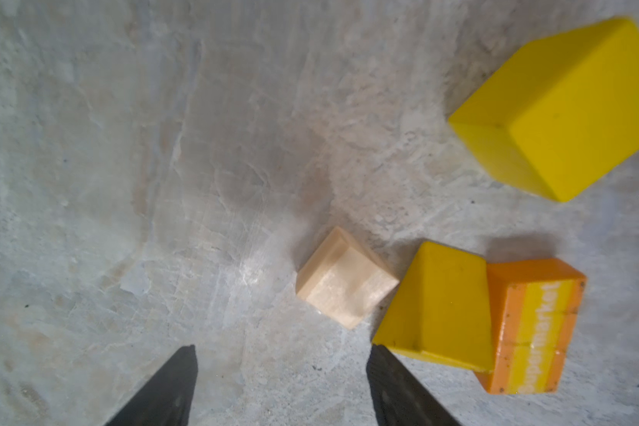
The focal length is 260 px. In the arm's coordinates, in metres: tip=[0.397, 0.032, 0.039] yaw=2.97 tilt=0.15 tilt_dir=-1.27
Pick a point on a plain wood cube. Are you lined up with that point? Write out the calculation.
Plain wood cube: at (345, 279)
Going straight down, the gripper lands at: (285, 298)
Gap right in the picture ≈ 0.025 m
Gap up in the picture ≈ 0.021 m
Picture right, in the arm's axes = (cos(yaw), sin(yaw)) = (cos(2.97), sin(2.97)) = (-0.985, 0.171)
Picture up, in the arm's axes = (-sin(yaw), cos(yaw)) = (-0.171, -0.985)
Move = gap right · picture right + gap up · picture up = 0.025 · (-0.985, 0.171) + 0.021 · (-0.171, -0.985) = (-0.028, -0.016) m
Target = tip + move = (0.397, 0.032) + (-0.028, -0.016) = (0.369, 0.016) m
Length of the move = √((-0.028)² + (-0.016)²) = 0.032 m
Lined up (within 0.02 m)? 0.032 ≥ 0.02, so no
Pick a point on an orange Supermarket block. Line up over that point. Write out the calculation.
Orange Supermarket block: at (537, 289)
Going straight down, the gripper lands at: (285, 298)
Gap right in the picture ≈ 0.098 m
Gap up in the picture ≈ 0.020 m
Picture right, in the arm's axes = (cos(yaw), sin(yaw)) = (cos(2.97), sin(2.97)) = (-0.985, 0.171)
Picture up, in the arm's axes = (-sin(yaw), cos(yaw)) = (-0.171, -0.985)
Move = gap right · picture right + gap up · picture up = 0.098 · (-0.985, 0.171) + 0.020 · (-0.171, -0.985) = (-0.100, -0.003) m
Target = tip + move = (0.397, 0.032) + (-0.100, -0.003) = (0.297, 0.029) m
Length of the move = √((-0.100)² + (-0.003)²) = 0.100 m
Lined up before the move (within 0.02 m)? 0.100 ≥ 0.02, so no
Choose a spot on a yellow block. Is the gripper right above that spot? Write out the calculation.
Yellow block: at (434, 326)
Going straight down, the gripper lands at: (285, 298)
Gap right in the picture ≈ 0.058 m
Gap up in the picture ≈ 0.008 m, after correcting for the viewing angle (in raw pixels, the point is below the landing spot)
Picture right, in the arm's axes = (cos(yaw), sin(yaw)) = (cos(2.97), sin(2.97)) = (-0.985, 0.171)
Picture up, in the arm's axes = (-sin(yaw), cos(yaw)) = (-0.171, -0.985)
Move = gap right · picture right + gap up · picture up = 0.058 · (-0.985, 0.171) + 0.008 · (-0.171, -0.985) = (-0.058, 0.002) m
Target = tip + move = (0.397, 0.032) + (-0.058, 0.002) = (0.339, 0.034) m
Length of the move = √((-0.058)² + 0.002²) = 0.058 m
Lined up (within 0.02 m)? 0.058 ≥ 0.02, so no
